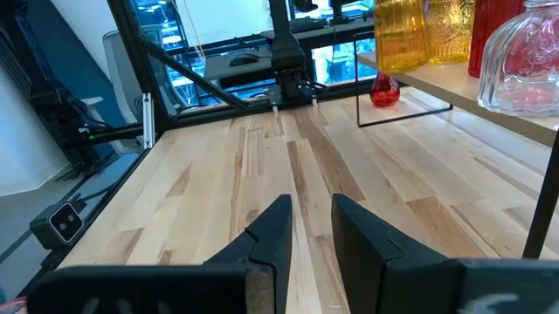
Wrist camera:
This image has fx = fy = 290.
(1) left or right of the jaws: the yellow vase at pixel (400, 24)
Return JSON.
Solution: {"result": "right"}
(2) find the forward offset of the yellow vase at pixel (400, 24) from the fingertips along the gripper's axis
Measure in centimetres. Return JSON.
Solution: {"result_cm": 28}
